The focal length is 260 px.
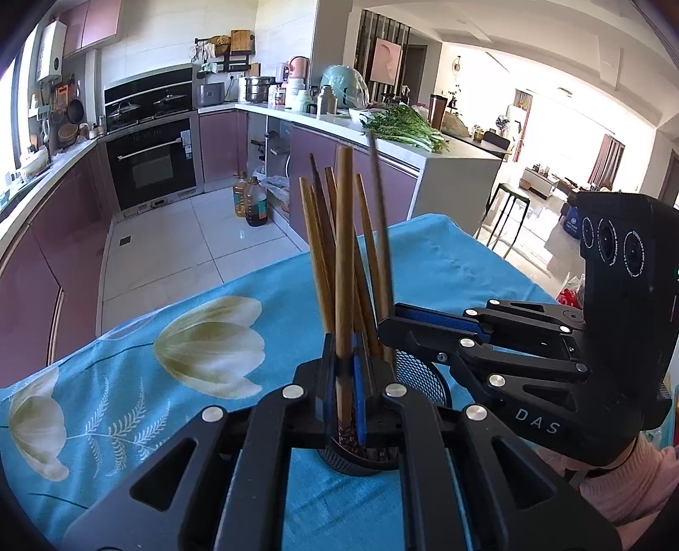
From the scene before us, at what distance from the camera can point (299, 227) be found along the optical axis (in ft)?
4.945

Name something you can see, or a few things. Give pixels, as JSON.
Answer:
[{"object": "pink sleeve", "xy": [628, 483]}, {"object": "stool", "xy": [509, 212]}, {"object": "black mesh utensil holder", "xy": [420, 377]}, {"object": "blue flowered cloth", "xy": [140, 428]}]

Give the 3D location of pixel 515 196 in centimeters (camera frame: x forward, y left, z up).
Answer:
(190.6, -156.1, 69.8)

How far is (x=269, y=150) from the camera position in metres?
1.554

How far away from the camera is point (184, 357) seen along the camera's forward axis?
247 millimetres

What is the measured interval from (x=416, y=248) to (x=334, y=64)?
1.697 meters

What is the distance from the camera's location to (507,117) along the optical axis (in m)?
4.120

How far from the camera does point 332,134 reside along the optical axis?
37.34 inches

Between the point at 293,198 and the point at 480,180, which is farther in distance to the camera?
the point at 293,198

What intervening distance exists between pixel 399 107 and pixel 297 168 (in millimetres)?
671

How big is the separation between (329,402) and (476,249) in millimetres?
511

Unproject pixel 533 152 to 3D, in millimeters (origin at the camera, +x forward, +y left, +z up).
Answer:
(4011, -4074, 2594)

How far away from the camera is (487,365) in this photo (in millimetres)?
104

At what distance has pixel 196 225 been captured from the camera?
169.8 cm

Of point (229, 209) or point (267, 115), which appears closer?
point (267, 115)

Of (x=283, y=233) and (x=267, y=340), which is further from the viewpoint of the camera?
(x=283, y=233)

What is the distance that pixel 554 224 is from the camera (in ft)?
9.874

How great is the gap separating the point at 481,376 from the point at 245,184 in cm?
186.2
